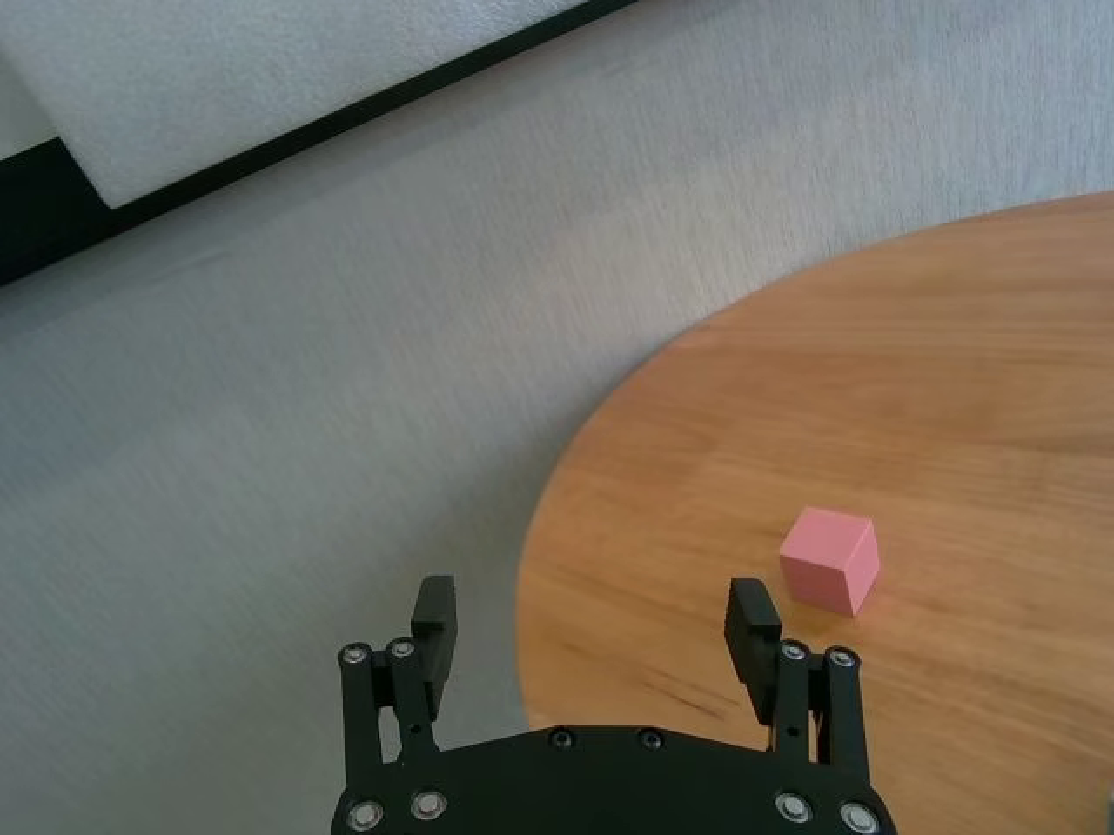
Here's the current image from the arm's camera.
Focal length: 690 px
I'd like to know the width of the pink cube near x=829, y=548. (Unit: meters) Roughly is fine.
Something like 0.04 m.
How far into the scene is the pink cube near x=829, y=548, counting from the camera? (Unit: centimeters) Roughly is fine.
It's roughly 29 cm from the lens.
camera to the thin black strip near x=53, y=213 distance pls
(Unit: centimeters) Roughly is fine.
Maybe 37 cm.
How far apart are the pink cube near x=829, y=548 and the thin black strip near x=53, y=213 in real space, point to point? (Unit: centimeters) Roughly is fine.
Just about 43 cm.
